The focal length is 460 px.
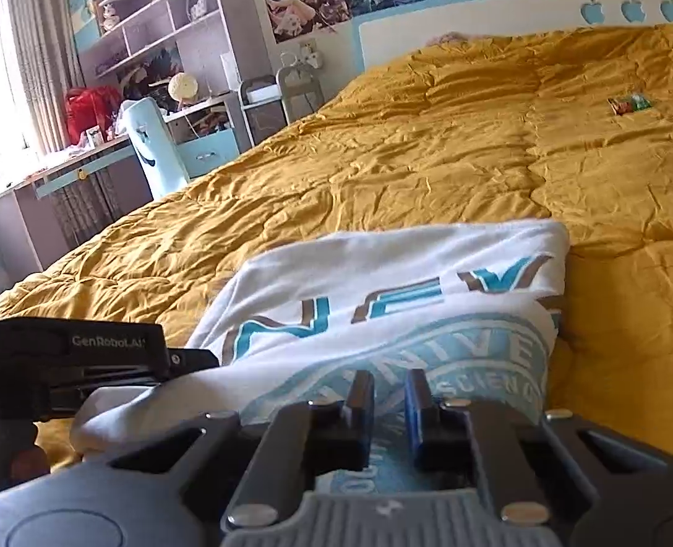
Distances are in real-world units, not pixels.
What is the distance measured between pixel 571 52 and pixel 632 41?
9.73 inches

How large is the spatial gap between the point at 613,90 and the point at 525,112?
35.2 centimetres

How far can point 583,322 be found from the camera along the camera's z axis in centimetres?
24.4

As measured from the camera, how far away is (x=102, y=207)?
261.1 centimetres

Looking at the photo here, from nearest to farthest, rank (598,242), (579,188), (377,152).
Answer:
(598,242), (579,188), (377,152)

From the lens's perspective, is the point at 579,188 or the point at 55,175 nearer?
the point at 579,188

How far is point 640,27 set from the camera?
1219mm

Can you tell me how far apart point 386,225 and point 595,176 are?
0.799ft

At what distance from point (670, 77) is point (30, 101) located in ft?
9.835

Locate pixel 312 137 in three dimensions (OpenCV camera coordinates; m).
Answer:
(-0.076, -0.403, 1.344)

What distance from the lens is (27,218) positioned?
183.5 centimetres

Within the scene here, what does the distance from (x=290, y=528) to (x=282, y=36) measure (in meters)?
2.368

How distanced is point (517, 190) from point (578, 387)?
1.097 feet

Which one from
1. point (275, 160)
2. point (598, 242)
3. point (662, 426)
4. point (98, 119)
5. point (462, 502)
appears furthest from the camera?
point (98, 119)

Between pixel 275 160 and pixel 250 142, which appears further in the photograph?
pixel 250 142

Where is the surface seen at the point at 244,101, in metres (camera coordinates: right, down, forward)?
(-0.401, -0.719, 1.846)

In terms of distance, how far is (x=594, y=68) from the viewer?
4.017 feet

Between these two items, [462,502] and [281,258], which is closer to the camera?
[462,502]

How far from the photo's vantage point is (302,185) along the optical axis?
2.649ft

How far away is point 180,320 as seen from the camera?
0.399 metres

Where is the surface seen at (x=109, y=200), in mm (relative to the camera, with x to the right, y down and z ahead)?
(-1443, -452, 2653)

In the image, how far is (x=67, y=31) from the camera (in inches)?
86.56

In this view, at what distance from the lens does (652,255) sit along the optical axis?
0.282 meters
